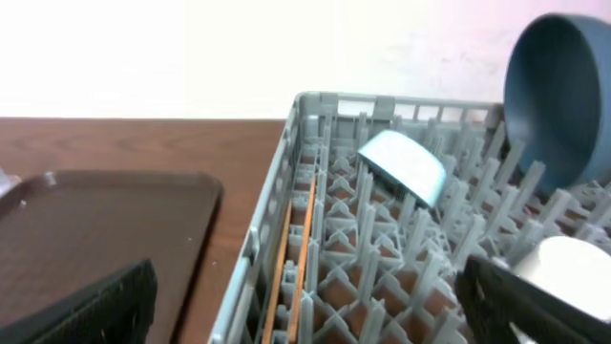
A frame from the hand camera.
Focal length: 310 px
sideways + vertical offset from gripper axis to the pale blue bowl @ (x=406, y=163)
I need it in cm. right by 11.4 centimetres; down by 6.5 centimetres
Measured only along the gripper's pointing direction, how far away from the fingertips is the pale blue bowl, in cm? ~24.7 centimetres
